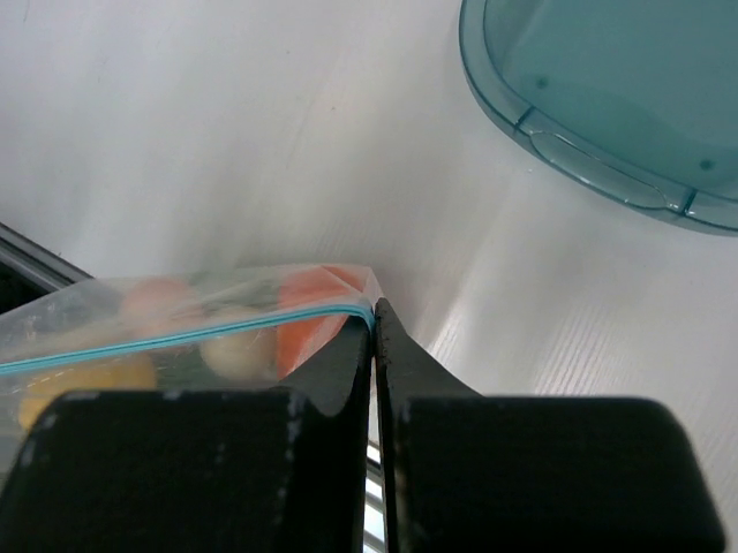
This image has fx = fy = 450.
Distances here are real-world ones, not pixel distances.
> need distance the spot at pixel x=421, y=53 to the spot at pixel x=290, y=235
18.8 cm
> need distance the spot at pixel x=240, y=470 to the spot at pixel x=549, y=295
33.4 cm
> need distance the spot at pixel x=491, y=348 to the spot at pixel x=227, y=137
29.7 cm
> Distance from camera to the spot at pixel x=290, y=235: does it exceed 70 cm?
no
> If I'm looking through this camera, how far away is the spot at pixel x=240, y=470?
3.2 cm
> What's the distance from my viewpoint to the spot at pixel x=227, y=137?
41.2 cm
